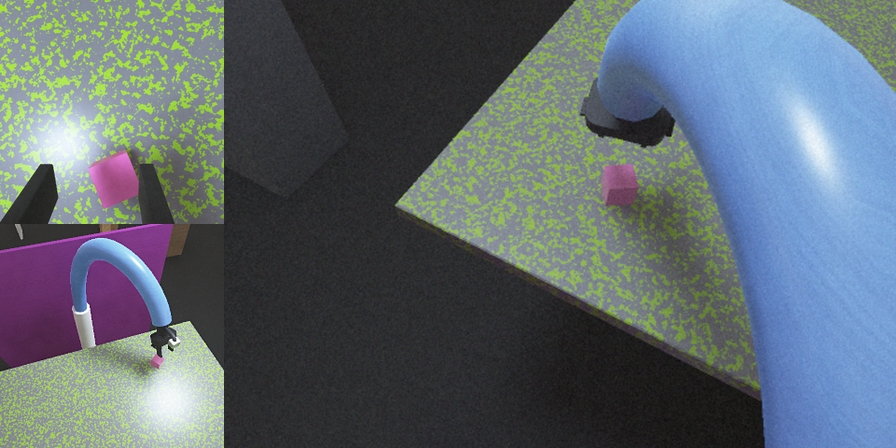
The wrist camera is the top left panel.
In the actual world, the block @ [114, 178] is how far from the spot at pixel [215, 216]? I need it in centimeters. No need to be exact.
roughly 13 cm

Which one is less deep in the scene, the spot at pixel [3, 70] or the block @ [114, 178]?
the block @ [114, 178]

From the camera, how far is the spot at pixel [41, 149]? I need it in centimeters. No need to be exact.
roughly 20 cm

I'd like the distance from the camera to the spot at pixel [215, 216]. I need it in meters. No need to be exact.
roughly 0.18 m

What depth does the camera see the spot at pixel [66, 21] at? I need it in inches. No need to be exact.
roughly 9 in

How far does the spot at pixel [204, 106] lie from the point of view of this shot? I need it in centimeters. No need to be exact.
roughly 20 cm

